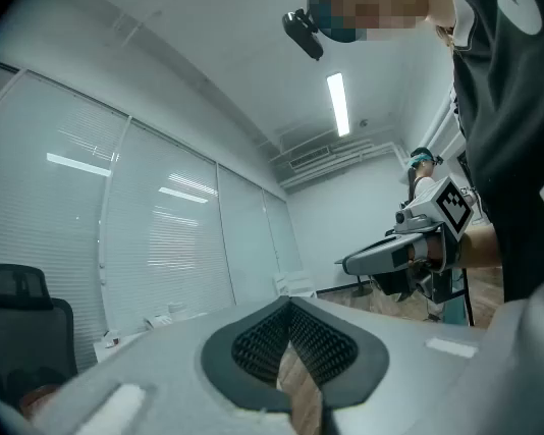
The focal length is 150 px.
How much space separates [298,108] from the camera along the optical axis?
2.336 m

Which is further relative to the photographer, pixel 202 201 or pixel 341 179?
pixel 341 179

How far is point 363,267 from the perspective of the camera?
16.6 centimetres

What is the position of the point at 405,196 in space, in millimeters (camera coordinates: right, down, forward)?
(2945, -515, 2686)

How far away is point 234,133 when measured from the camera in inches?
96.93

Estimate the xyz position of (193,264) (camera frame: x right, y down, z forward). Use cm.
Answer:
(-68.2, 39.4, 122.1)

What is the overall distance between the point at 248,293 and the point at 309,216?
2.394m

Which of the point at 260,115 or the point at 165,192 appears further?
the point at 260,115

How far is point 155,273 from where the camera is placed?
92.7 centimetres

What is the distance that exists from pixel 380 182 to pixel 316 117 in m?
2.002

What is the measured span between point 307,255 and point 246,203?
1968mm

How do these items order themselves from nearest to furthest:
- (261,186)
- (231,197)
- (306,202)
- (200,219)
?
(200,219) → (231,197) → (261,186) → (306,202)

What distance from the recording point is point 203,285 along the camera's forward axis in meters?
1.225

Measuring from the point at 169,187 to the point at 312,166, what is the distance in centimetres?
278.0

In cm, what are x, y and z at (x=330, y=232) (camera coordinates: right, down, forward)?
(130.5, 33.7, 326.1)

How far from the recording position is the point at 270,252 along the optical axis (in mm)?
2362

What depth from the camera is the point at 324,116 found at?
2542mm

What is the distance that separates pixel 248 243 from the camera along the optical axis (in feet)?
6.415

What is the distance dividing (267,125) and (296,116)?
1.841 ft

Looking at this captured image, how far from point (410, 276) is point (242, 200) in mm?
2124

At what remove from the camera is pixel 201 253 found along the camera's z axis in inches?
52.37

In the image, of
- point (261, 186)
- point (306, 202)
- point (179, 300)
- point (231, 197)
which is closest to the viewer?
point (179, 300)

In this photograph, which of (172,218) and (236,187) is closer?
(172,218)
